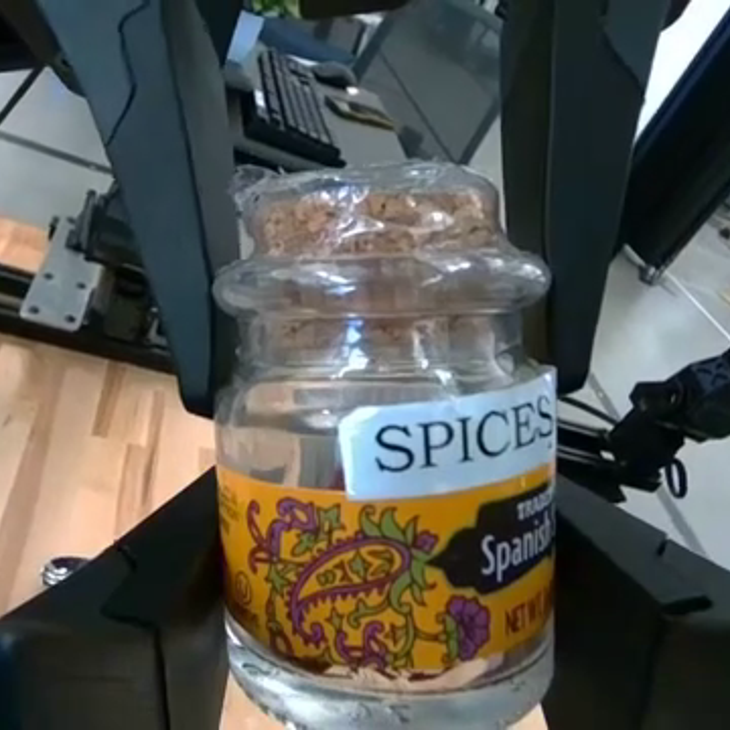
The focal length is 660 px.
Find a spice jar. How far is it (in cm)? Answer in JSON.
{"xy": [388, 408], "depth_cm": 6.1}
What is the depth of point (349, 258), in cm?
6.5
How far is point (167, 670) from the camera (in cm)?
6.4
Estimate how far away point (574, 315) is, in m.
0.079
